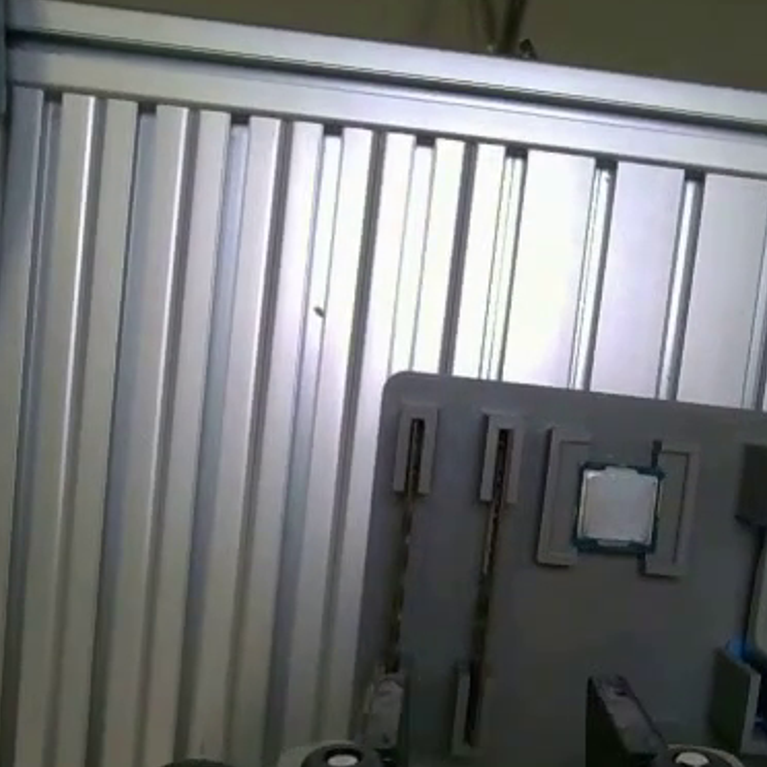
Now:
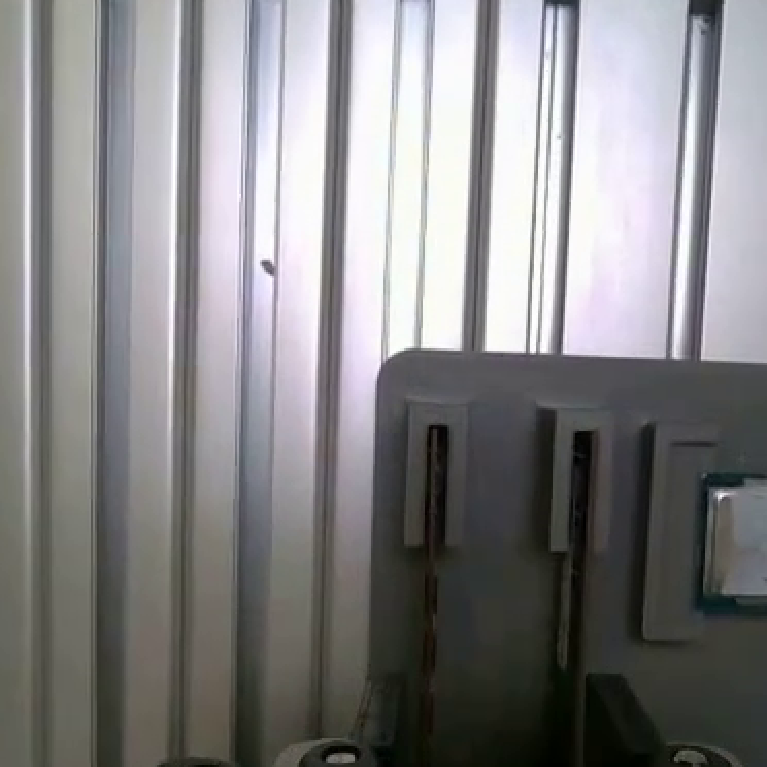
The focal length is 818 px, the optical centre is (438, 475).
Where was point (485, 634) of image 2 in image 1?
[440, 552]
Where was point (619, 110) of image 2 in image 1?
[547, 229]
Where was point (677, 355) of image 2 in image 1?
[572, 385]
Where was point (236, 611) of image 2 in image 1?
[282, 528]
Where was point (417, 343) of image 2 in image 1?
[410, 367]
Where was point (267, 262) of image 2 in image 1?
[318, 309]
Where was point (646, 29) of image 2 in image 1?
[567, 182]
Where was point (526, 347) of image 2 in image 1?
[478, 375]
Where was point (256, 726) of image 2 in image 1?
[290, 604]
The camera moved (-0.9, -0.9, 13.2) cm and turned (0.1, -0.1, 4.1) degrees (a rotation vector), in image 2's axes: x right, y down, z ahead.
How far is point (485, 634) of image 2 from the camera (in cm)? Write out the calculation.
Same point in image 1: (440, 552)
Lens distortion: small
With the camera's turn undone = (440, 552) rotated by (-0.1, 0.1, -4.1) degrees = (447, 553)
Shift in y = 553 − 634 = -81 px
Pixels from centre = 553 − 475 = 78 px
Depth = (focal length × move down − pixels from centre × move ahead) ÷ shift = (818 × (-0.9) − 78 × 13.2) ÷ (-81) = (-736.2 − 1029.6) ÷ (-81) = -1765.8 ÷ (-81) = 21.8 cm
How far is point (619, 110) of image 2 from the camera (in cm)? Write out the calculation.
Same point in image 1: (547, 229)
Lens distortion: small
With the camera's turn undone = (547, 229) rotated by (-0.1, 0.1, -4.1) degrees = (531, 223)
Shift in y = 223 − 110 = 113 px
Pixels from centre = 223 − 475 = -252 px
Depth = (focal length × move down − pixels from centre × move ahead) ÷ shift = (818 × (-0.9) − (-252) × 13.2) ÷ 113 = (-736.2 − (-3326.4)) ÷ 113 = 2590.2 ÷ 113 = 22.9 cm
